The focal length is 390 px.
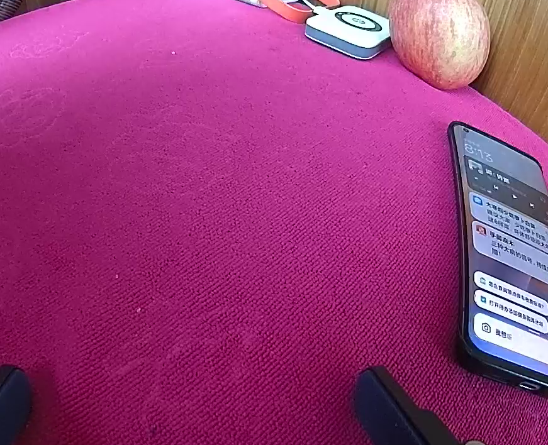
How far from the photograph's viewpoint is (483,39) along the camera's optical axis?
0.272 meters

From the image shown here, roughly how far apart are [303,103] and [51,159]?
0.151 metres

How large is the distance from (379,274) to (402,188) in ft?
0.200

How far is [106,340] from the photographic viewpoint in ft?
0.364

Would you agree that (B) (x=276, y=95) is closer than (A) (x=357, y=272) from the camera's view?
No

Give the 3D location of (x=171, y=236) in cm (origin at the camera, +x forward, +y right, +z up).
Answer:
(14.6, -3.9, -0.5)

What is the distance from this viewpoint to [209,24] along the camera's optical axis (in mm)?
317

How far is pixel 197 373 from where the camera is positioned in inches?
4.40

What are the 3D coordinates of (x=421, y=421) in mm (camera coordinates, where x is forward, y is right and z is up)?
(81, 38, -46)

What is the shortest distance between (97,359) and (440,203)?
0.578ft

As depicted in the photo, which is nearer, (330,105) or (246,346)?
(246,346)

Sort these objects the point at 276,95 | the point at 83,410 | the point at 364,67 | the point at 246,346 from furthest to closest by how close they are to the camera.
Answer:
the point at 364,67
the point at 276,95
the point at 246,346
the point at 83,410

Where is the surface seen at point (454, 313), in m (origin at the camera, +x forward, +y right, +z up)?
(0.147, 0.077, -0.036)

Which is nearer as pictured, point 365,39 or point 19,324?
point 19,324

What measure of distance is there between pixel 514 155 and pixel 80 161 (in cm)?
26.0

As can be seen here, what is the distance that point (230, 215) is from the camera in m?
0.159

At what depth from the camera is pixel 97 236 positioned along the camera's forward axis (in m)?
0.137

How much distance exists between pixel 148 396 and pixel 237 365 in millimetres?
30

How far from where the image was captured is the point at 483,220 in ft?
0.554

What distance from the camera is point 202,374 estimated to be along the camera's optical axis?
112mm

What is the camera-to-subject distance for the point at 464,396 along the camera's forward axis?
0.399 feet

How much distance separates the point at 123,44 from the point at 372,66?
0.202m

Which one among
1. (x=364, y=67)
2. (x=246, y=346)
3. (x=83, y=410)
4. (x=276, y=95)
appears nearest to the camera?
(x=83, y=410)
